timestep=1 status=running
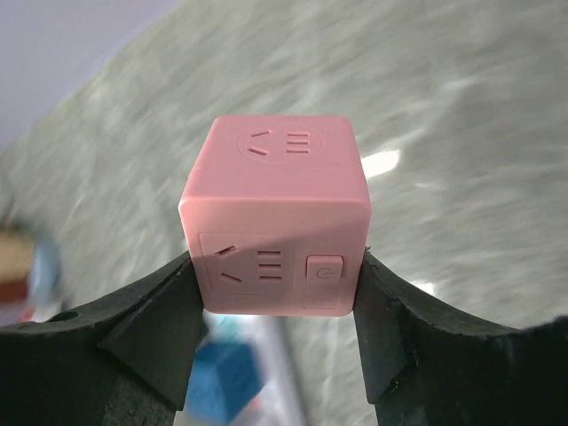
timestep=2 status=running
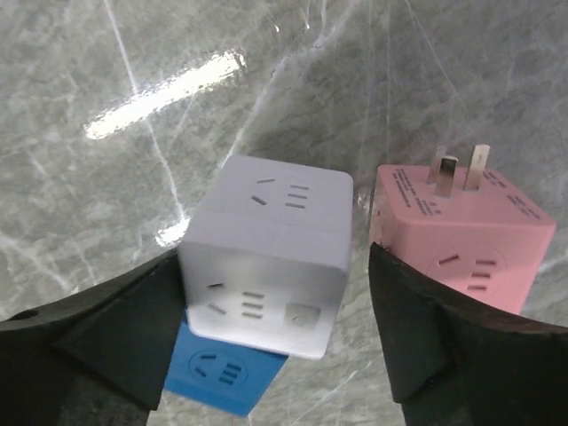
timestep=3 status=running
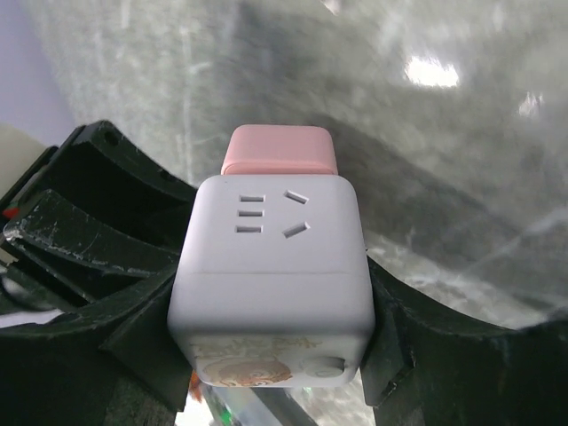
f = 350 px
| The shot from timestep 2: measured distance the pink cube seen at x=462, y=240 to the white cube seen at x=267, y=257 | 7 cm. |
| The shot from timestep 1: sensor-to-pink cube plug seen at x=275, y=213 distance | 11 cm. |
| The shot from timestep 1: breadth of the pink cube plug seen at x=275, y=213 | 6 cm. |
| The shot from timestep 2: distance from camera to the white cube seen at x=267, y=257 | 12 cm. |
